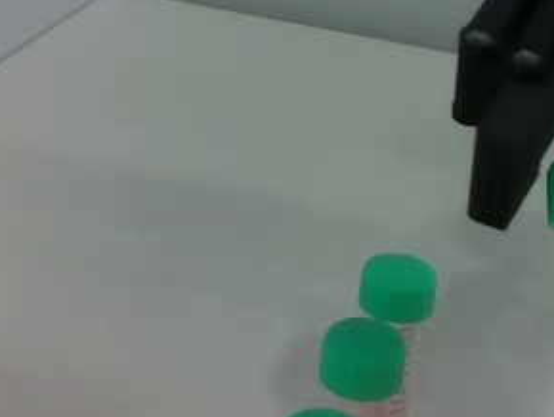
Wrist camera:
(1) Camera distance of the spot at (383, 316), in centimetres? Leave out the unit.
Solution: 31.0
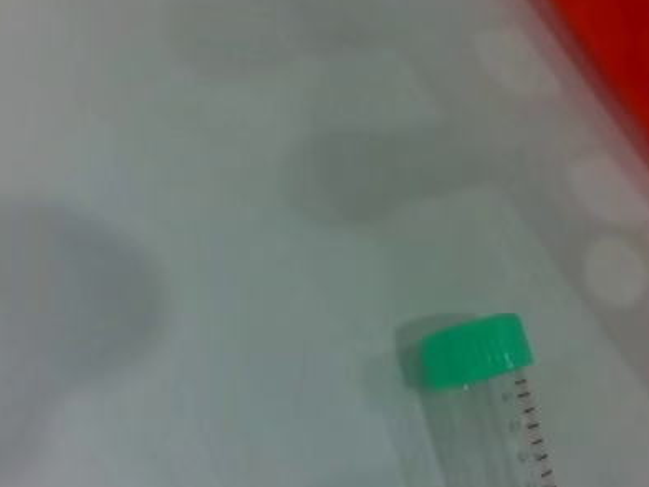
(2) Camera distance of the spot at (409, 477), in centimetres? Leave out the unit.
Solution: 18.7
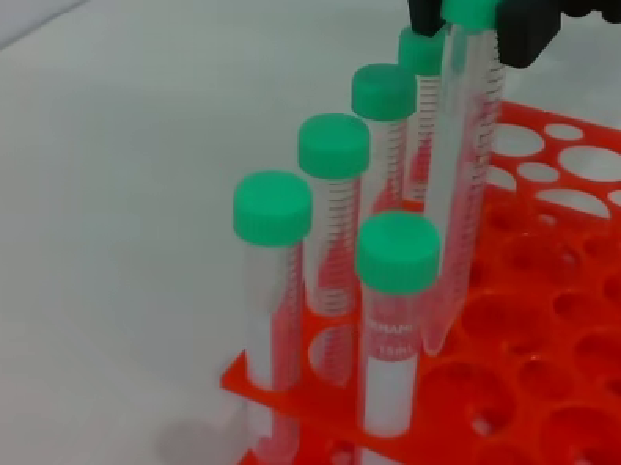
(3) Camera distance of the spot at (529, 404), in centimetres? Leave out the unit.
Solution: 27.0
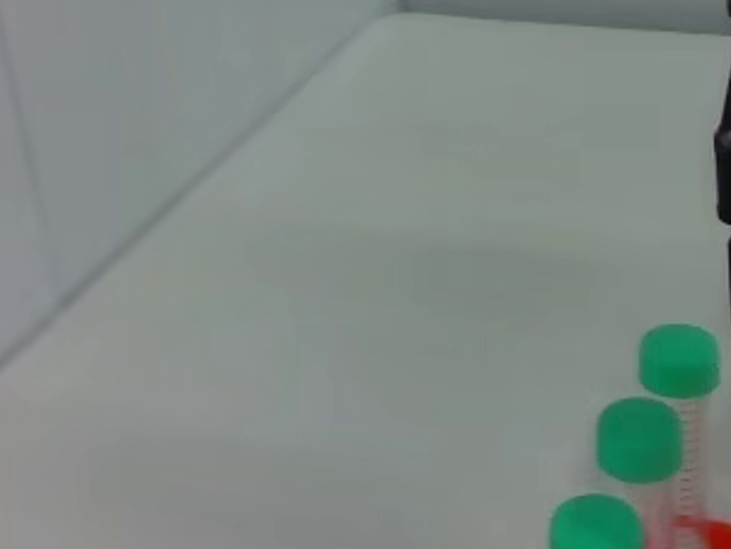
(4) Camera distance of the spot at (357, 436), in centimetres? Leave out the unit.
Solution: 54.2
